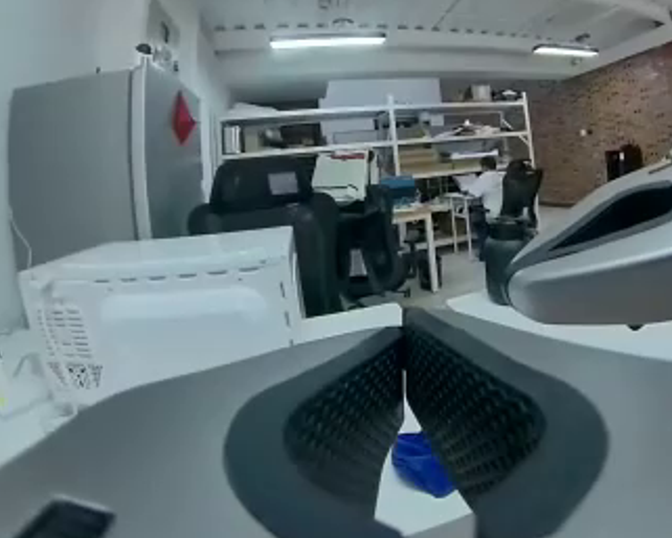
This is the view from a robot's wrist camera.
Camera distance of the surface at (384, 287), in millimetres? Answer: 1879 mm
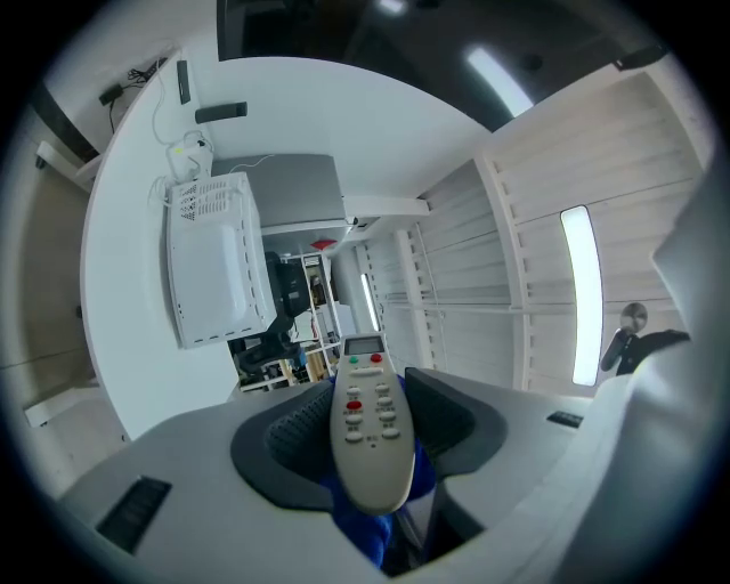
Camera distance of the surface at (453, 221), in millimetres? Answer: 1821 mm
